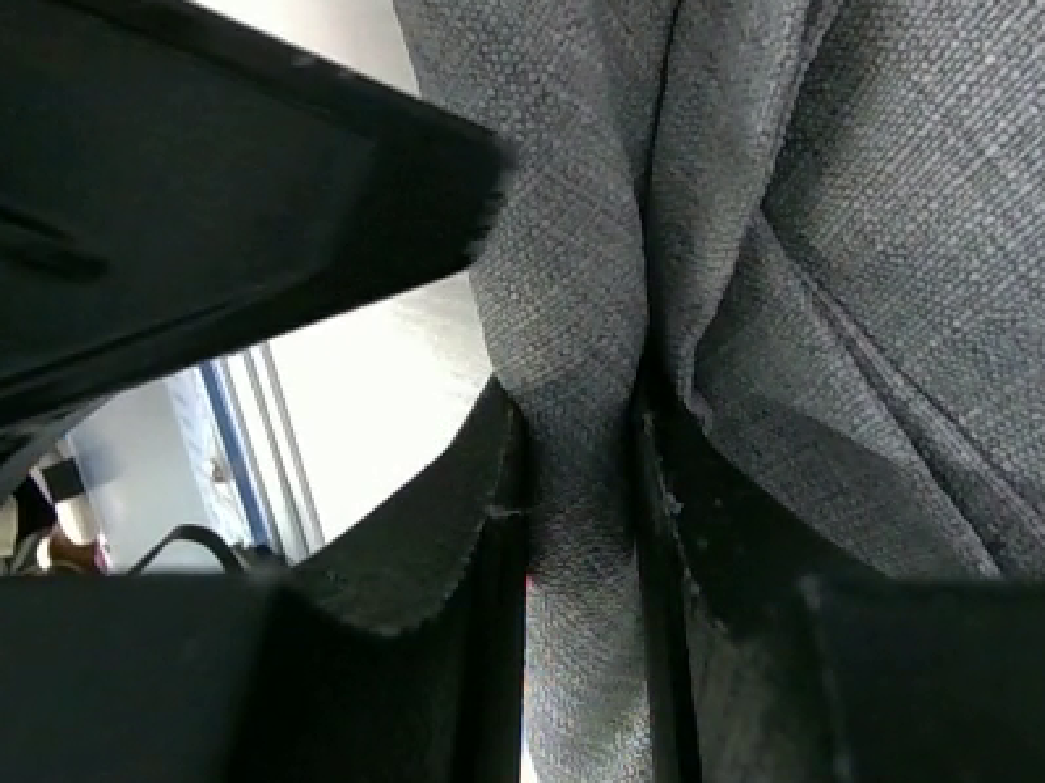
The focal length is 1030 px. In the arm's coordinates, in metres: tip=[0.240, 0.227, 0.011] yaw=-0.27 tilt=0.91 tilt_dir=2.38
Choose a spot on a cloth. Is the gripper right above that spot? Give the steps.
Cloth: pixel (936, 1)
Where the gripper would land: (647, 363)
Error right in the picture ≈ 0.040 m
Error up in the picture ≈ 0.063 m
Picture right, in the arm's axes = (cos(yaw), sin(yaw)) = (cos(-0.27), sin(-0.27)) = (0.964, -0.267)
Picture up, in the arm's axes = (-sin(yaw), cos(yaw)) = (0.267, 0.964)
Move = error right × picture right + error up × picture up = 0.040 × (0.964, -0.267) + 0.063 × (0.267, 0.964) = (0.055, 0.050) m
New position = tip + move = (0.240, 0.227) + (0.055, 0.050) = (0.295, 0.277) m
Distance to move = √(0.055² + 0.050²) = 0.074 m
Lined up (within 0.02 m)? 0.074 ≥ 0.02, so no
